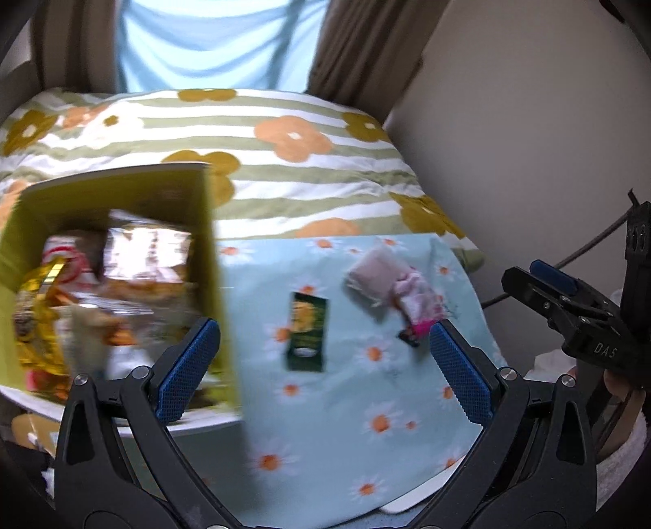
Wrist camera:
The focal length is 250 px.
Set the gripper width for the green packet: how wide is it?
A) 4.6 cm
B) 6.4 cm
A)
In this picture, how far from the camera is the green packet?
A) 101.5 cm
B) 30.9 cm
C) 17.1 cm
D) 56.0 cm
B)
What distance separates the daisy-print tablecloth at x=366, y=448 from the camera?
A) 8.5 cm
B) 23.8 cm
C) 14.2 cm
B)
